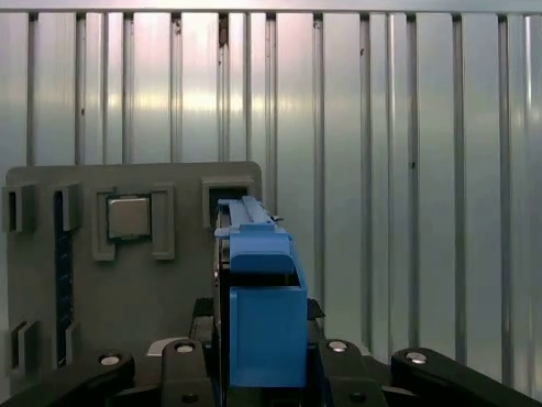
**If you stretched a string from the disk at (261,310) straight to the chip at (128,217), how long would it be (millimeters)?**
243 millimeters

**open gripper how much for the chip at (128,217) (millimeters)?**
32 millimeters

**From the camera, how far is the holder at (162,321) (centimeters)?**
35.2 centimeters

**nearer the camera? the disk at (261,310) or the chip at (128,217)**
the disk

